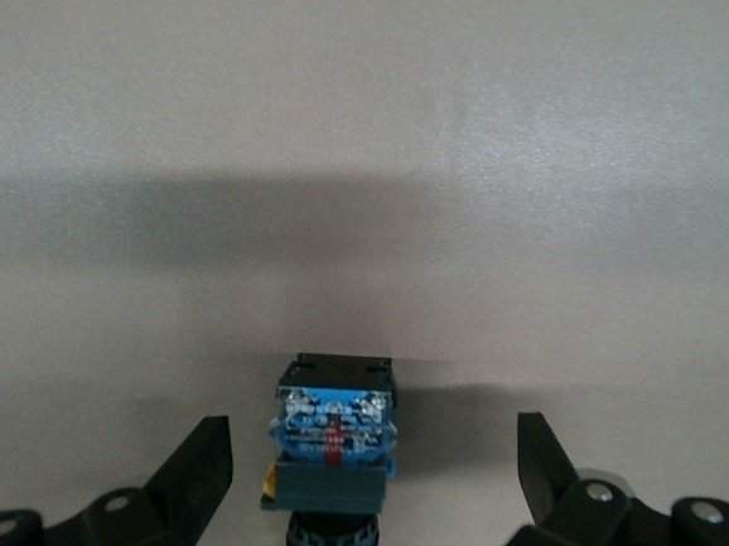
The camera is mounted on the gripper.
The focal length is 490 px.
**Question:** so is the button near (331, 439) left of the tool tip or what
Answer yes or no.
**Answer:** Yes

